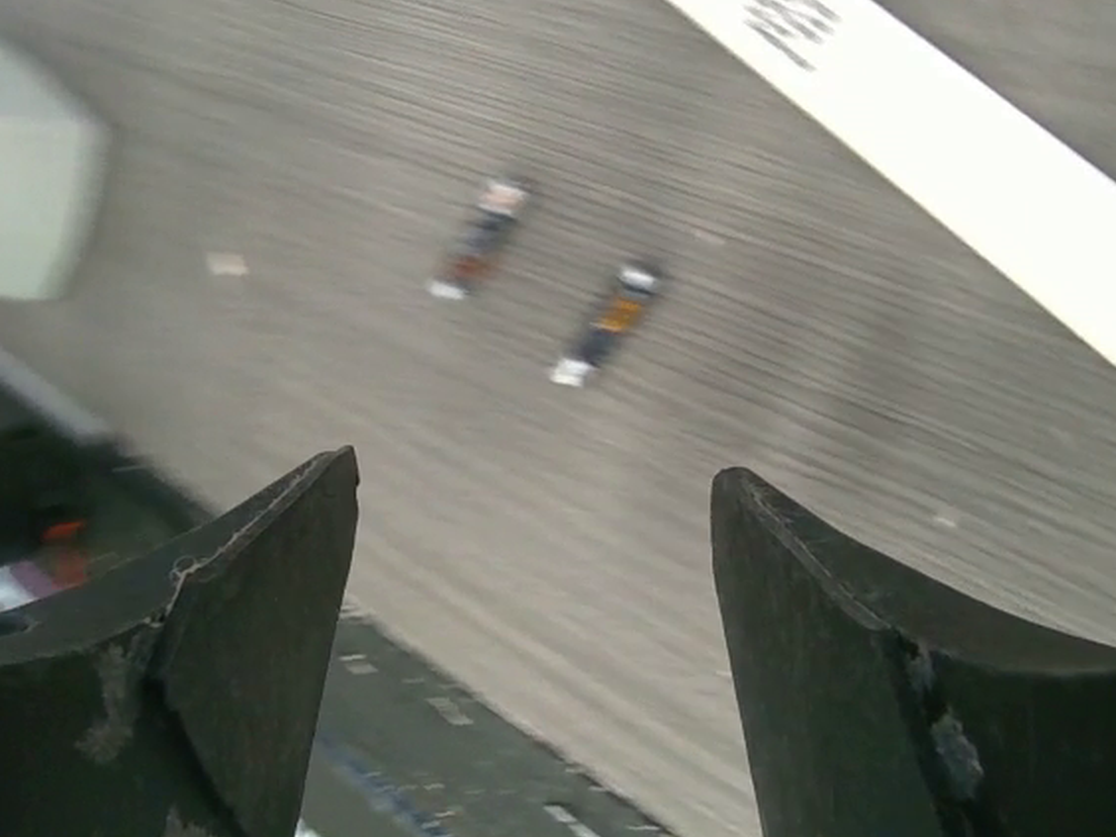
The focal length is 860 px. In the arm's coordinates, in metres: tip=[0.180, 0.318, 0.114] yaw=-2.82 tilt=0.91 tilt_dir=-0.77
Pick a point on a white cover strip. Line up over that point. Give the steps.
White cover strip: at (1105, 264)
Going straight down, the gripper lands at: (731, 413)
Error right in the image ~ 0.086 m
Error up in the image ~ 0.040 m
Image right, in the arm's axes = (cos(yaw), sin(yaw)) = (cos(-2.82), sin(-2.82)) = (-0.949, -0.316)
Image up, in the arm's axes = (-sin(yaw), cos(yaw)) = (0.316, -0.949)
Move = error right * image right + error up * image up = 0.086 * (-0.949, -0.316) + 0.040 * (0.316, -0.949) = (-0.069, -0.065) m
New position = tip + move = (0.180, 0.318) + (-0.069, -0.065) = (0.111, 0.253) m
Distance to move = sqrt((-0.069)**2 + (-0.065)**2) = 0.095 m
Lined up before moving (within 0.02 m)? 0.095 >= 0.02, so no
